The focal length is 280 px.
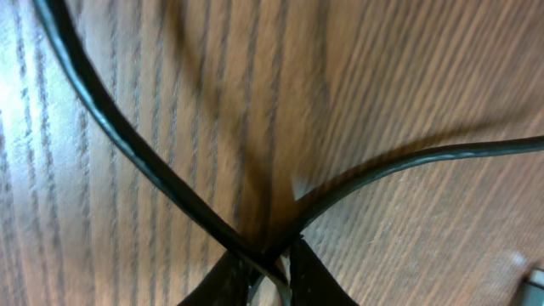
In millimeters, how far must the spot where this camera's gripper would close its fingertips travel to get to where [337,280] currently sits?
36

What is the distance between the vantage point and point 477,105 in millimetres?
92

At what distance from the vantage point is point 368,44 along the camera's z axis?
7.8 centimetres

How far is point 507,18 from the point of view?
0.272 feet

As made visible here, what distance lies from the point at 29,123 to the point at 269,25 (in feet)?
0.220

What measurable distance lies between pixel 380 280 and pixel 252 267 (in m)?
0.061

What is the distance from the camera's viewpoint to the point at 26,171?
0.075 meters

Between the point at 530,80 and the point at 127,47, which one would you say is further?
the point at 530,80

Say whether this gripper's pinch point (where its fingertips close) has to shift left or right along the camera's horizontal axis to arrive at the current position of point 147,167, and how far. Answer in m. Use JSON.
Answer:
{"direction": "left", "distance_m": 0.028}

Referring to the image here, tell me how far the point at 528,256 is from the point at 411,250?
6.3 cm

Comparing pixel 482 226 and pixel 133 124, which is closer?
pixel 133 124

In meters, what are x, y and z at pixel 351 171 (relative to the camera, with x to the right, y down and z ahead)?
(0.026, 0.006, 0.093)

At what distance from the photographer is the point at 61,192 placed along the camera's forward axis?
7.9cm

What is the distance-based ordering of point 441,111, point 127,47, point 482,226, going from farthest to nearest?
point 482,226
point 441,111
point 127,47

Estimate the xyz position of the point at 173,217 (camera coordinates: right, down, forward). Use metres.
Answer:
(-0.032, 0.020, 0.088)

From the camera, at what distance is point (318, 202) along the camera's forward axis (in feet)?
0.304

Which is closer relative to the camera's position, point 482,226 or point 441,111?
point 441,111

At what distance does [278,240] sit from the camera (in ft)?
0.307

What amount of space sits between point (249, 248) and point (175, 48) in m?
0.059

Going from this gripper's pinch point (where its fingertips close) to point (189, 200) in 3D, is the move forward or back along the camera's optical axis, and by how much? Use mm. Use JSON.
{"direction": "back", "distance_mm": 26}

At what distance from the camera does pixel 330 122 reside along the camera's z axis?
0.085 meters

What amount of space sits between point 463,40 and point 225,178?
0.084 m

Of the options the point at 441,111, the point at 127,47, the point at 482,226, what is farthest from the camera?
the point at 482,226

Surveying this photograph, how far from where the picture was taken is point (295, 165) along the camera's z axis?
0.088 m

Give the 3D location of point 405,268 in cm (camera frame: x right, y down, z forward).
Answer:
(5.6, 4.8, 11.5)

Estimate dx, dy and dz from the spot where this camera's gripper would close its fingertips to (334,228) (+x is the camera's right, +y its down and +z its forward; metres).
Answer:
(0.023, -0.006, 0.006)

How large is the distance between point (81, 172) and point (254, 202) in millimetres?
51
